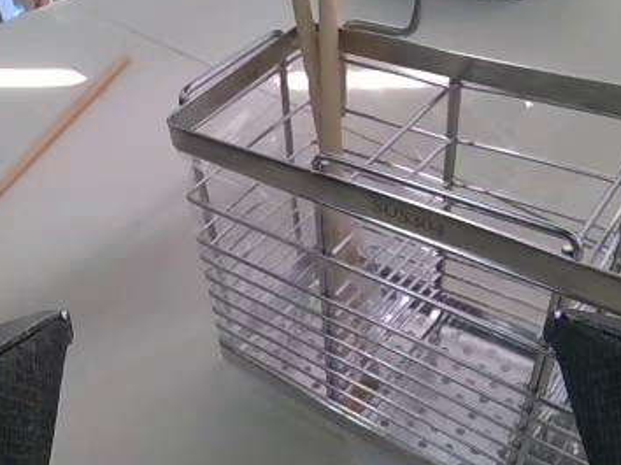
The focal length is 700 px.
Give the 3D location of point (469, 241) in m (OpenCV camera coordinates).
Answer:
(0.042, 0.003, 0.194)

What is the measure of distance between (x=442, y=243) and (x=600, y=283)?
4.1cm

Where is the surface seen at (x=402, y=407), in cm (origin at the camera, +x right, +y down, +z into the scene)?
(3.7, 7.2, 28.7)

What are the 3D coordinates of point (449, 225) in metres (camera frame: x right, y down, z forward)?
(0.037, -0.002, 0.195)

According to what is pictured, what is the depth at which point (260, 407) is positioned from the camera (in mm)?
317

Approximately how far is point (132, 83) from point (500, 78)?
39.9 cm

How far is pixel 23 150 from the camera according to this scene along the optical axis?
0.507 meters

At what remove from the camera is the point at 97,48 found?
634mm

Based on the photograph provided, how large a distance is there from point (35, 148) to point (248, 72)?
0.299 metres

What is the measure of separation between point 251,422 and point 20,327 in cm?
24.0

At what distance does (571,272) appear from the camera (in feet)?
0.590

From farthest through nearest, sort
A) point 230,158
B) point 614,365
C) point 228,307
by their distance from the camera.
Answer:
point 228,307, point 230,158, point 614,365

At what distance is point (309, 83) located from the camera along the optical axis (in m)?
0.285

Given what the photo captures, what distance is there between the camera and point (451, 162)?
298 millimetres

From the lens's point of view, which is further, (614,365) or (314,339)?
(314,339)

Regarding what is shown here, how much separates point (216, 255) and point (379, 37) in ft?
0.348

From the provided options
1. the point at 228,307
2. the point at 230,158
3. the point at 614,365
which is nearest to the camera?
the point at 614,365

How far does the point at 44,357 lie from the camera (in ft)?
0.283

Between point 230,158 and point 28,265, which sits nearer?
point 230,158

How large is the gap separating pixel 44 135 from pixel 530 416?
42.0cm

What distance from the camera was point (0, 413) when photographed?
0.069 m

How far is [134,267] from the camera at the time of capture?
0.396 meters
